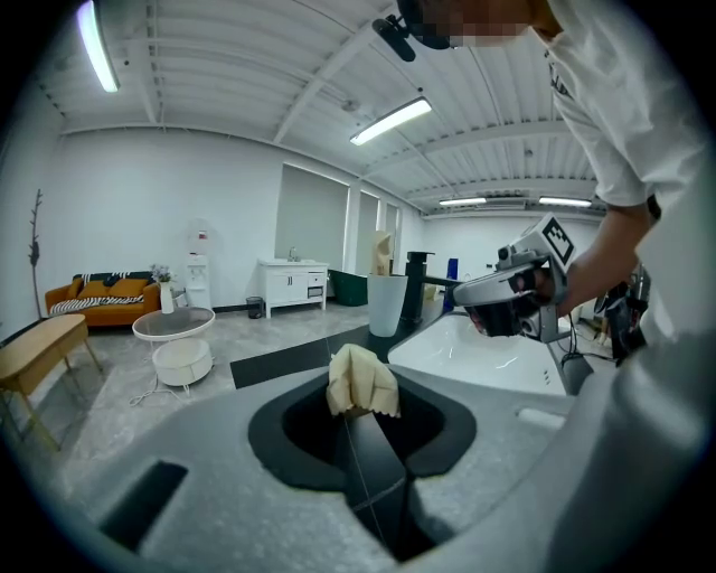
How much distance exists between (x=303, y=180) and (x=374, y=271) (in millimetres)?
3279

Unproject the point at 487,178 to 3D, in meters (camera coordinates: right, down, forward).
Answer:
(2.820, -2.295, 2.845)

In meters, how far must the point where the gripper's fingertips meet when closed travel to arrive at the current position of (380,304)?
0.207

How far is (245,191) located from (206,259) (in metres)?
1.187

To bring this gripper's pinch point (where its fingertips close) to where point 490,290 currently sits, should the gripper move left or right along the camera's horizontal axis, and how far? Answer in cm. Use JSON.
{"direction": "right", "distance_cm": 14.9}

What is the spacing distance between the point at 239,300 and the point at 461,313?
284.9cm

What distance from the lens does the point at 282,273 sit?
7.494 ft

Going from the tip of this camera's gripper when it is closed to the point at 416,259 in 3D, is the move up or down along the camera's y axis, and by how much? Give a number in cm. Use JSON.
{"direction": "up", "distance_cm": 11.4}

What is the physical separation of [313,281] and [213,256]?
157.1cm

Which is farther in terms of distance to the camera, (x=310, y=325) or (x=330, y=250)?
(x=330, y=250)

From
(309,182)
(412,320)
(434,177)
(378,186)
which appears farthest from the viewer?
(378,186)

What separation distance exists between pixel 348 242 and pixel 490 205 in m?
4.143

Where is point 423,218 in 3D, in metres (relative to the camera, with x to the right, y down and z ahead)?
(2.239, -2.220, 5.466)

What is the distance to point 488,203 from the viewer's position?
3846 millimetres

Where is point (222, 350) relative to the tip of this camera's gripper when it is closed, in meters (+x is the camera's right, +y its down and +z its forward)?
(-1.304, 0.595, 1.175)

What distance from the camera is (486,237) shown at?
14.063ft

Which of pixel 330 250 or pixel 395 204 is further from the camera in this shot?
pixel 395 204

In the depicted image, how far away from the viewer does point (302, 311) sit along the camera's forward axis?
264.9 centimetres

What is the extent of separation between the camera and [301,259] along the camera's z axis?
3.040m

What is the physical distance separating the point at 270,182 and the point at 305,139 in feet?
3.180

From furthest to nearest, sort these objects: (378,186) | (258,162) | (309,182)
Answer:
(378,186) > (309,182) > (258,162)

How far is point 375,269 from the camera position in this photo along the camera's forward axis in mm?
317

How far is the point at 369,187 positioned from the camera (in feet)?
12.736

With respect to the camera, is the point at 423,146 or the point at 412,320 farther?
the point at 423,146

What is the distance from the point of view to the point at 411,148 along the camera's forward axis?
2.407 metres

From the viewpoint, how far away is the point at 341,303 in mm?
3236

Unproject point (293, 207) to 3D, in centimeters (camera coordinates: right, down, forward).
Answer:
(-116.2, -134.1, 276.8)
